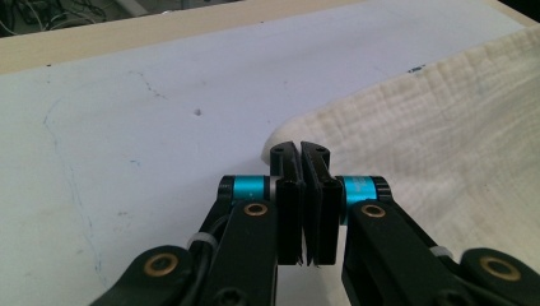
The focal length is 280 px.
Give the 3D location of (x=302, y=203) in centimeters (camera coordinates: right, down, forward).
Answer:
(1.0, 1.5, 8.4)

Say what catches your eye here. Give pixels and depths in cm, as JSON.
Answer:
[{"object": "cloth", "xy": [447, 145], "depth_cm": 19.0}]

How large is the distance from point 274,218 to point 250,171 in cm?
12.1

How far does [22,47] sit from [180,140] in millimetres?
159

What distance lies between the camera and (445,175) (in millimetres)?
194

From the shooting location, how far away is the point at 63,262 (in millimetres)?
139

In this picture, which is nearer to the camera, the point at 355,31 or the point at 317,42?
the point at 317,42

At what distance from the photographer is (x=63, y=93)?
0.201 metres

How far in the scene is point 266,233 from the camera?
63 millimetres

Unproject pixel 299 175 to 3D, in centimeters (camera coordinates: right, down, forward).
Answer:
(1.0, 0.7, 9.0)

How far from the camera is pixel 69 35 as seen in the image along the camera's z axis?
240 millimetres

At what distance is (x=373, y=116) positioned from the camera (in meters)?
0.173

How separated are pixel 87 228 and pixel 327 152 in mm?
138

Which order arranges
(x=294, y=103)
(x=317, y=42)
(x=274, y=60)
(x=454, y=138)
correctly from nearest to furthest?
(x=454, y=138), (x=294, y=103), (x=274, y=60), (x=317, y=42)

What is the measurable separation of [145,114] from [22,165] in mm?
78

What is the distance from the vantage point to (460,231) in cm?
18.5

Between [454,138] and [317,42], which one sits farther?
[317,42]

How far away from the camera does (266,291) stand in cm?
4.8
